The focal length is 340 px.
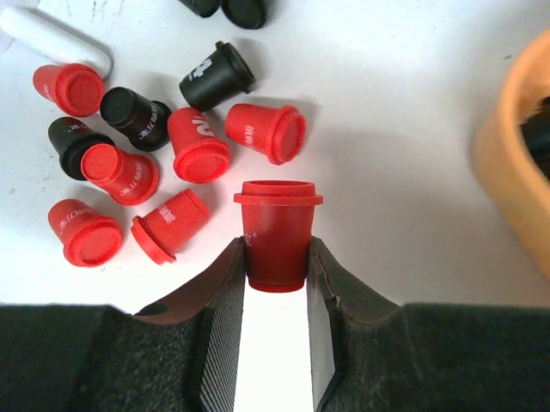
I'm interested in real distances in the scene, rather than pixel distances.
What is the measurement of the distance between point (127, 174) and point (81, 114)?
77mm

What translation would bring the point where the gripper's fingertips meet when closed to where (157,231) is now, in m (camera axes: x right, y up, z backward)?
(-0.064, 0.004, -0.047)

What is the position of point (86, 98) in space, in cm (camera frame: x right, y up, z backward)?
(-13.6, 7.8, -23.8)

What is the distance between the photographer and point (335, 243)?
207 mm

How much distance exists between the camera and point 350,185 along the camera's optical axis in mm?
211

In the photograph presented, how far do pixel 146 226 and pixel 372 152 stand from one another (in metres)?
0.14

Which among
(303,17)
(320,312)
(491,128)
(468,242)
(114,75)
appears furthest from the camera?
(114,75)

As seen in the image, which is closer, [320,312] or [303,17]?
[320,312]

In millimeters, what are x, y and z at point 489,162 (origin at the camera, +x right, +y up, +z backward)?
(112, 24, -177)

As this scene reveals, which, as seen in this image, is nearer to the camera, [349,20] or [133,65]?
[349,20]

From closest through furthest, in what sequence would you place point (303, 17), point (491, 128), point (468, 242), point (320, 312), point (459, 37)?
point (320, 312) → point (491, 128) → point (468, 242) → point (459, 37) → point (303, 17)

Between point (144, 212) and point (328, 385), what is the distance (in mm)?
192

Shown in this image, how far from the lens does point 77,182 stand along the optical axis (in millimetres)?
246

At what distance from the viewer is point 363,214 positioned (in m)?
0.21

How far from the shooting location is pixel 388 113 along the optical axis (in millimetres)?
214

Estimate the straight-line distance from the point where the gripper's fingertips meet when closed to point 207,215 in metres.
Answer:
0.07

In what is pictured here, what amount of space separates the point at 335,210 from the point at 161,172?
0.12 meters

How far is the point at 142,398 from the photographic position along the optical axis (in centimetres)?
4.4

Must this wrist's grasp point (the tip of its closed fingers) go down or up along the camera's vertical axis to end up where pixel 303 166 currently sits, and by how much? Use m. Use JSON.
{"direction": "up", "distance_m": 0.045}

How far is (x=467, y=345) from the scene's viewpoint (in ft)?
0.10

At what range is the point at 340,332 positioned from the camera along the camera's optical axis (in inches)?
2.44

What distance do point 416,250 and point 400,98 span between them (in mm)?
97

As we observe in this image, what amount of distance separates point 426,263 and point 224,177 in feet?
0.45

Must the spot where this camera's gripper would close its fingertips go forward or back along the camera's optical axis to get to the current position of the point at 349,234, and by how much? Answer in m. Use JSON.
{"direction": "forward", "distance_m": 0.058}

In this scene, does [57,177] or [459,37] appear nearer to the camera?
[459,37]

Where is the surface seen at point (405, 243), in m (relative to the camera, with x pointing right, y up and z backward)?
(0.076, -0.021, -0.200)

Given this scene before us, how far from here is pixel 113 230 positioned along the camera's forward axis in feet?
0.71
